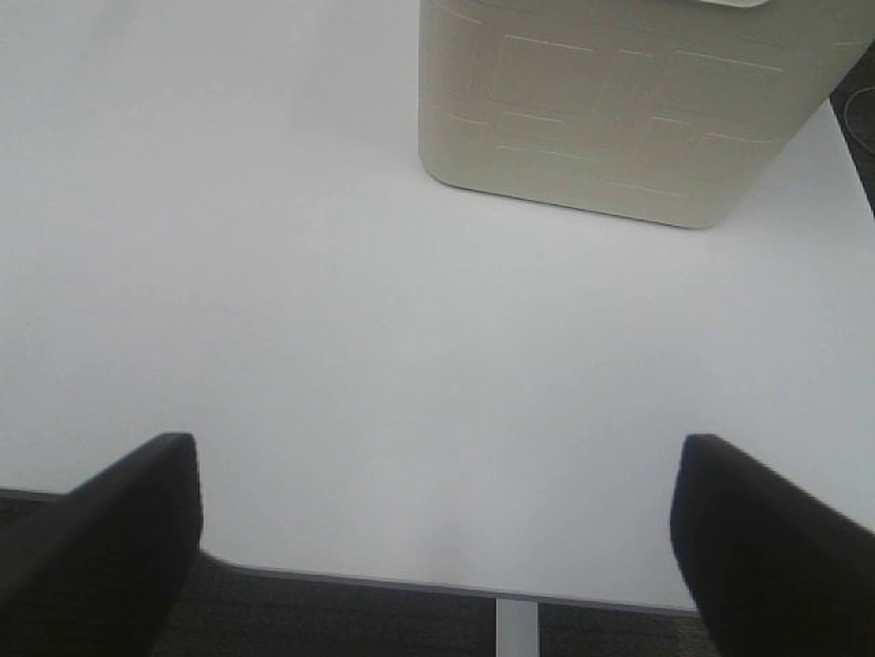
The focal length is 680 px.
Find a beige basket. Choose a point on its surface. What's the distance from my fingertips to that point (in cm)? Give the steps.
Where the fingertips would meet: pixel (438, 482), depth ≈ 12.0 cm
Beige basket: pixel (615, 110), depth ≈ 36.1 cm
Forward = object depth − fingertip depth = 36.1 − 12.0 = 24.1 cm
Right of the fingertips ≈ 9.3 cm
Down from the fingertips ≈ -13.3 cm
Straight-line distance = √(forward² + right² + down²) = √(24.1² + 9.3² + (-13.3)²) = 29.1 cm
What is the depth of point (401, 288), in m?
0.411
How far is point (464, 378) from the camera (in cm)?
37.8
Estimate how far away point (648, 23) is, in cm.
30.7
